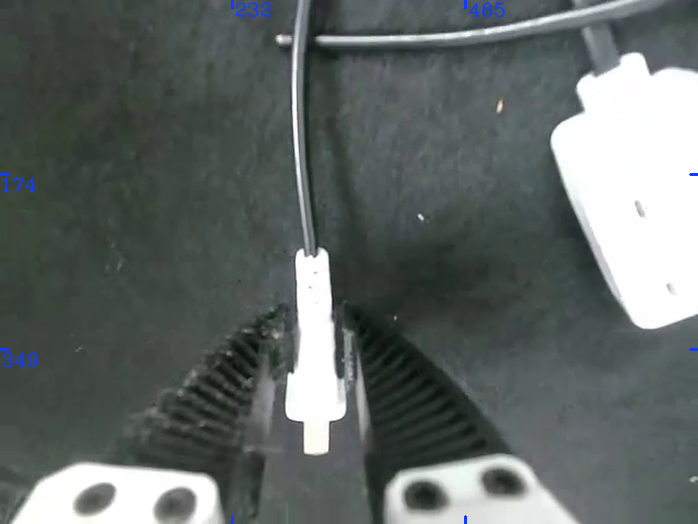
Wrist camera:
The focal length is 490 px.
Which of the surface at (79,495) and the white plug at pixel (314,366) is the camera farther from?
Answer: white plug at pixel (314,366)
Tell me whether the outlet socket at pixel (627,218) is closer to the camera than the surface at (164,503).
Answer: No
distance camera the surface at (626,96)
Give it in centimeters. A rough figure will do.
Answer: 11
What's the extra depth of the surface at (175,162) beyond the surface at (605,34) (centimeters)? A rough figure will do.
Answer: 2
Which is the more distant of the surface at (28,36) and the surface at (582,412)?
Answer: surface at (582,412)
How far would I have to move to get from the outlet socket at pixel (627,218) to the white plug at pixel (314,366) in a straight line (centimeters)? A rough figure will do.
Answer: 8
